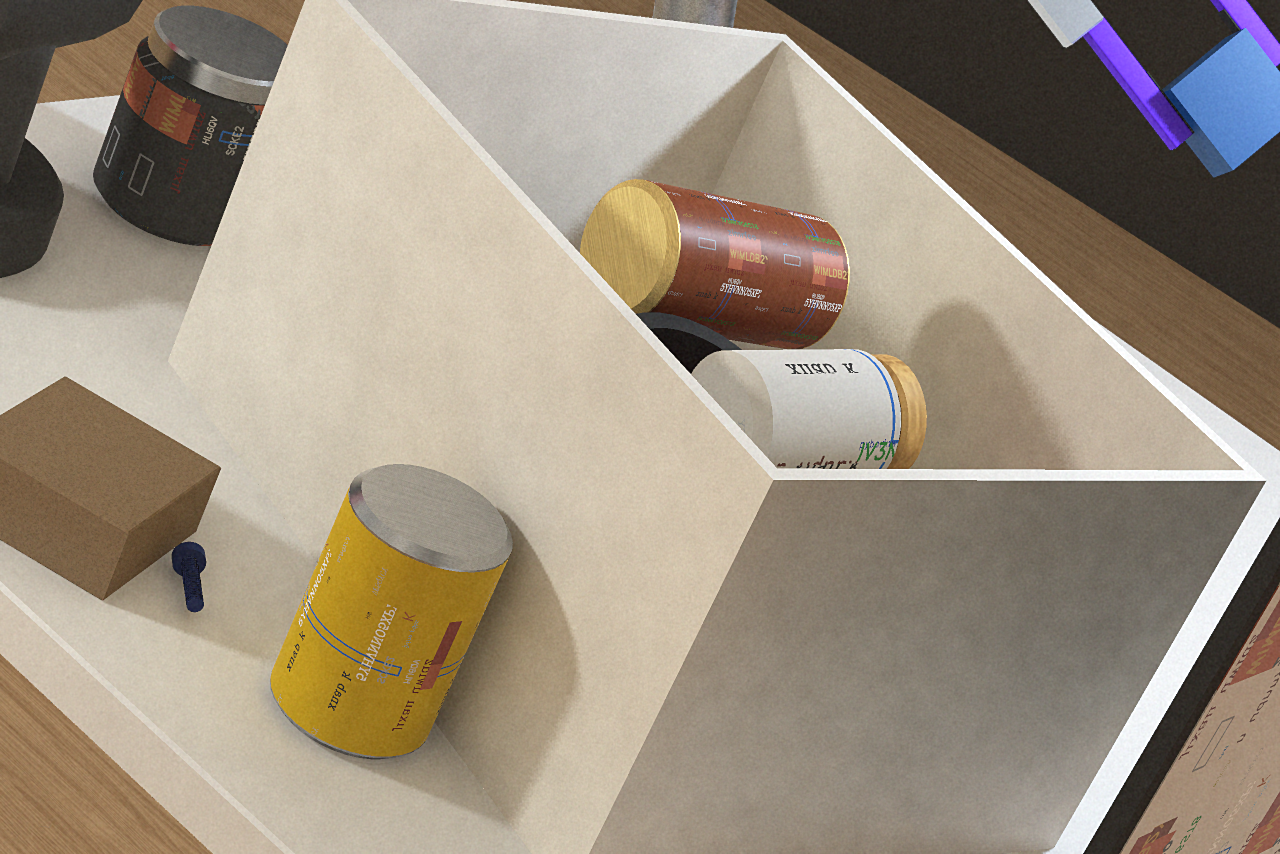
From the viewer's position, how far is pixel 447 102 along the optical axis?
1573 mm

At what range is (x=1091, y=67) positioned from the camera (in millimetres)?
4555

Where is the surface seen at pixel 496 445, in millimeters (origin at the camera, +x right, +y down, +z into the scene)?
(-62, 8, 1378)

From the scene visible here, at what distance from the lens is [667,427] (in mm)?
1289

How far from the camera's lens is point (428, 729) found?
1.378 meters

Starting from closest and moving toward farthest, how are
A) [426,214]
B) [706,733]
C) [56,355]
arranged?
[706,733], [426,214], [56,355]

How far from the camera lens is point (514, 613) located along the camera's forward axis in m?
1.366

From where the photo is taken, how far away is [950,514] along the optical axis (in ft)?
4.319

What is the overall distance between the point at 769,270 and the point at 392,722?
0.935 feet

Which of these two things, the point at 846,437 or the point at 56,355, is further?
the point at 56,355

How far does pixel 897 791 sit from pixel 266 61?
1.781 feet

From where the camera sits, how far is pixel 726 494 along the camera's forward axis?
49.63 inches

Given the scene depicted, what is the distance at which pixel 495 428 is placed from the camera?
1.378 meters

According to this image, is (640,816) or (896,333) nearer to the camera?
(640,816)

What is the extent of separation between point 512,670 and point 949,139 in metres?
3.326

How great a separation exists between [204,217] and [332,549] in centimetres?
40.1

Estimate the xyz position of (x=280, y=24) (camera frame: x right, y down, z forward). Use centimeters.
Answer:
(-45.4, -50.8, 400.1)
